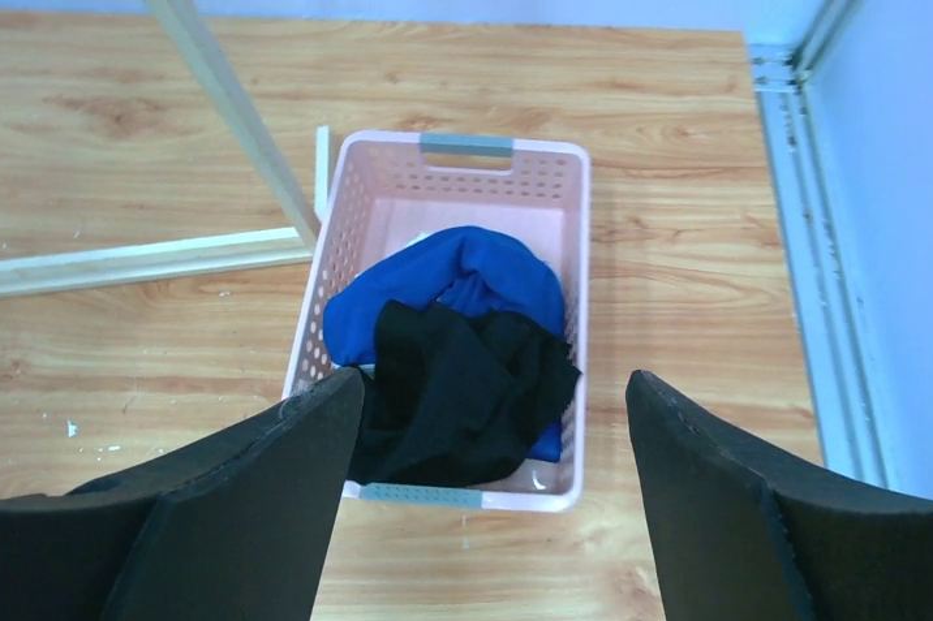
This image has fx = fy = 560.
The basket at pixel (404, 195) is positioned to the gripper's left.
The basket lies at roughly 0.539m from the camera.
